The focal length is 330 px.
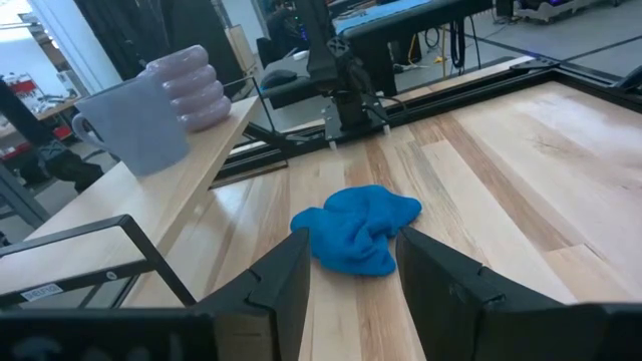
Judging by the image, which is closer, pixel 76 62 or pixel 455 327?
pixel 455 327

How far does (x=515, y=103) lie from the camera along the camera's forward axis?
0.560 m

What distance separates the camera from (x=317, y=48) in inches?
22.01

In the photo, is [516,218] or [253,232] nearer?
[516,218]

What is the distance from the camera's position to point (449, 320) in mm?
70

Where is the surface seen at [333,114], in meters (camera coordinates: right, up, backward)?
(0.026, 0.150, -0.728)

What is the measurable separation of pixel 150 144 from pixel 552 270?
41.7 cm

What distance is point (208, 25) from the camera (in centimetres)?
348.7

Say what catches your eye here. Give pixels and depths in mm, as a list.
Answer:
- grey-blue mug (134,126): 347 mm
- lilac mug (192,85): 442 mm

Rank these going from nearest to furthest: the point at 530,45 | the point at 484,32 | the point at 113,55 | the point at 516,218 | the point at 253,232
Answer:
1. the point at 516,218
2. the point at 253,232
3. the point at 113,55
4. the point at 530,45
5. the point at 484,32

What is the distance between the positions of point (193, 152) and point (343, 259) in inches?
8.84

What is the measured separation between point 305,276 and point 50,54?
4999mm

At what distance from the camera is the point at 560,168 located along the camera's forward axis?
0.385 m

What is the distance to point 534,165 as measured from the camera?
1.326 ft

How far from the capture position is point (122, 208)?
1.044 feet

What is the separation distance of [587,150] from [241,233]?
473mm

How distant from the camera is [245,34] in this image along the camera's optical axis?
4.285 metres

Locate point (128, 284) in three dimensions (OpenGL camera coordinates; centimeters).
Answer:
(-27.9, -14.8, -46.6)
